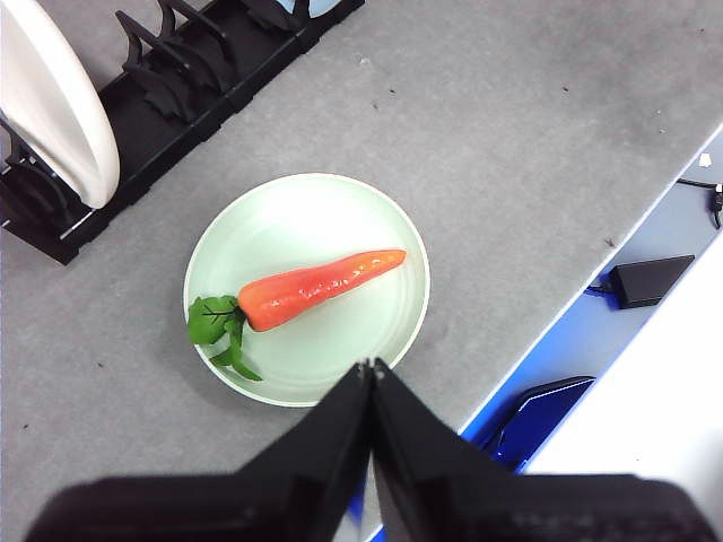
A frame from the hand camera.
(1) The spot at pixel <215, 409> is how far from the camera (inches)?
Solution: 16.2 in
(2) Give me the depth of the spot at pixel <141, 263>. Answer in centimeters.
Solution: 46.6 cm
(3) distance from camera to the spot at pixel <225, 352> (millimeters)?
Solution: 403 mm
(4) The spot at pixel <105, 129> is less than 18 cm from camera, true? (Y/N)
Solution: N
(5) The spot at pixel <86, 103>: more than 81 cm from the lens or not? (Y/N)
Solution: N
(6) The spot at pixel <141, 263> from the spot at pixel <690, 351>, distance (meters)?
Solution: 0.466 m
